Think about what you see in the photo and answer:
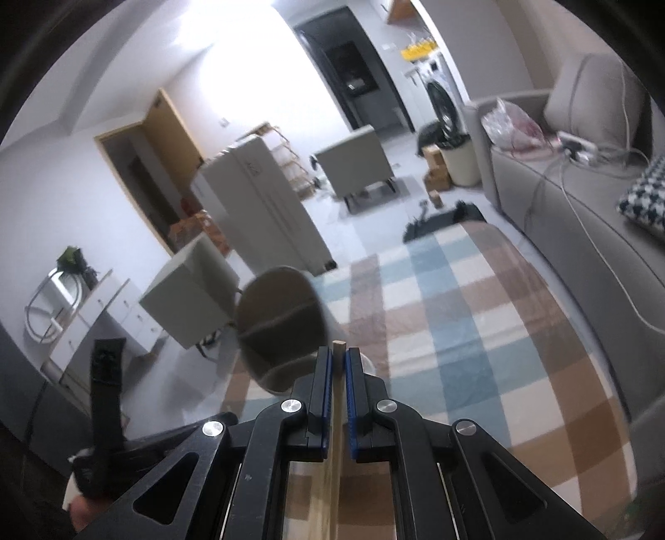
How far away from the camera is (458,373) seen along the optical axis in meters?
0.275

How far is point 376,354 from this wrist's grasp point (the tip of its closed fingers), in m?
0.239

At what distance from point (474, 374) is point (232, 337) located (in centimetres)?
121.9

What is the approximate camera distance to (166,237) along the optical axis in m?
2.560

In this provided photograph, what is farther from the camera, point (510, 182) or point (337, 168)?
point (337, 168)

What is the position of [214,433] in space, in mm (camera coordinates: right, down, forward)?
(-37, 43, 61)

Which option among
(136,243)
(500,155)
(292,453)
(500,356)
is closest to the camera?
(292,453)

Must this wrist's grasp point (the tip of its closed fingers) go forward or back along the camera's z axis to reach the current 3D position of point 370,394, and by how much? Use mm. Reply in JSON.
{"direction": "back", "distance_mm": 41}

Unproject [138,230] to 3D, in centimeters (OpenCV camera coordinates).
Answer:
(-202.3, -58.8, 194.1)

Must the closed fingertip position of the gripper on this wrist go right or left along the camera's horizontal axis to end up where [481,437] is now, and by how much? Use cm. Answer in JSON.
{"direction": "right", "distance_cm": 4.1}

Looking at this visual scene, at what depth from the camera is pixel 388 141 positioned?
10.298 feet

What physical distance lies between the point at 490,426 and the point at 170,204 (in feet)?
13.077

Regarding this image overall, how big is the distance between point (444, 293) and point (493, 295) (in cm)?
8.0

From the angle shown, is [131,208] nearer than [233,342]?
No

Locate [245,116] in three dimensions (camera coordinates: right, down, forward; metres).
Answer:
(-1.032, -1.903, 2.218)

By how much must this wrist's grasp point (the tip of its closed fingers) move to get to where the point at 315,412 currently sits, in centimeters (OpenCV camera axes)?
(-0.9, 0.4, -5.3)

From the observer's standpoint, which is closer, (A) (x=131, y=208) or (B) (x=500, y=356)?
(B) (x=500, y=356)

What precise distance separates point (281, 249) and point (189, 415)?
2.880ft

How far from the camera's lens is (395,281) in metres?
0.452

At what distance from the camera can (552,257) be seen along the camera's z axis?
575 millimetres

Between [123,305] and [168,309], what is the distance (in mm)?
821

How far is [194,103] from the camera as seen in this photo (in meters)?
2.038

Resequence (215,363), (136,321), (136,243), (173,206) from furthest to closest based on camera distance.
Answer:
(173,206) > (136,243) > (136,321) > (215,363)

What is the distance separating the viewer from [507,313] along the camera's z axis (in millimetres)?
294

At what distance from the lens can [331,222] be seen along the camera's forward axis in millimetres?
1768

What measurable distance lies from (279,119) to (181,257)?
204.9 centimetres

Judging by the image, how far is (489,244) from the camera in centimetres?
40.4
